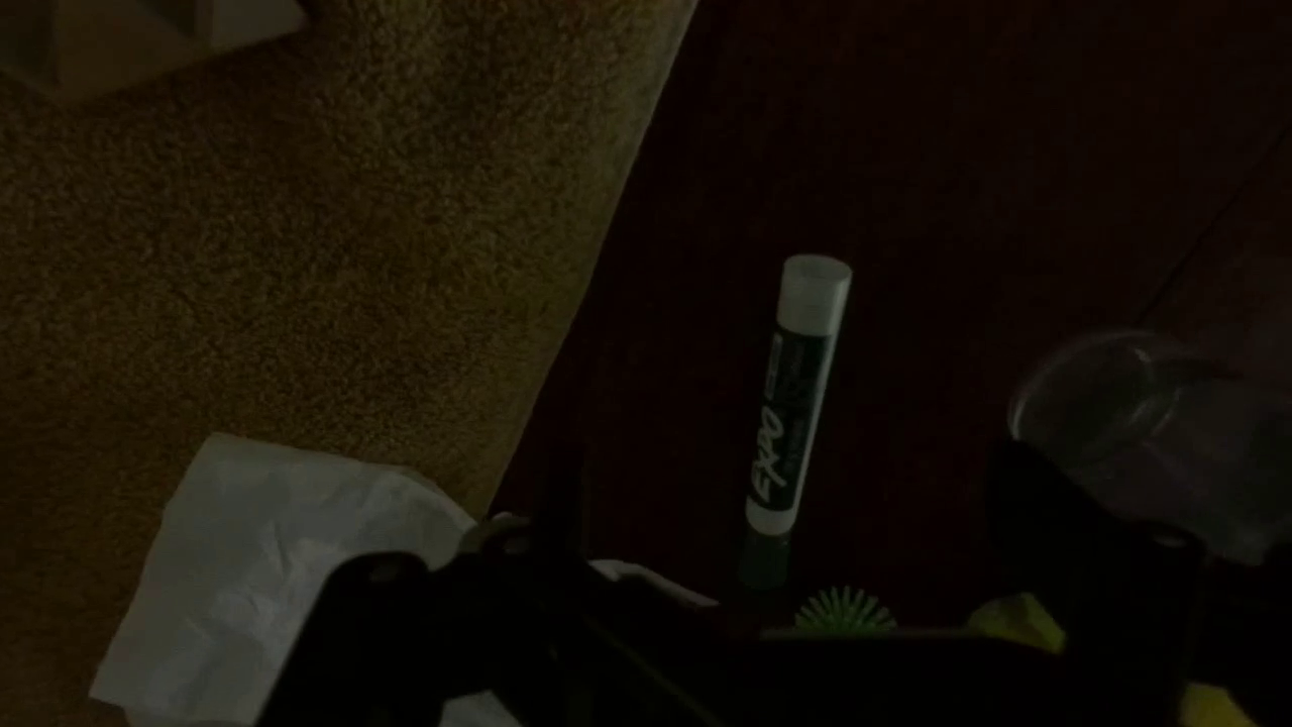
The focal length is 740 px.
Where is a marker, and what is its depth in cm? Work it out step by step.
Position in the image: (797, 414)
Edge pixels: (760, 417), (816, 428)
Span in the image = √((816 − 760)² + (428 − 417)²) = 57 px
Actual span ≈ 1.7 cm
Distance from the camera = focal length × actual span / span in the image = 740 × 1.7 / 57 = 22.1 cm
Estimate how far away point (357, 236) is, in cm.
18.8
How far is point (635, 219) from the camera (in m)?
0.198
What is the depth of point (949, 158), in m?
0.195
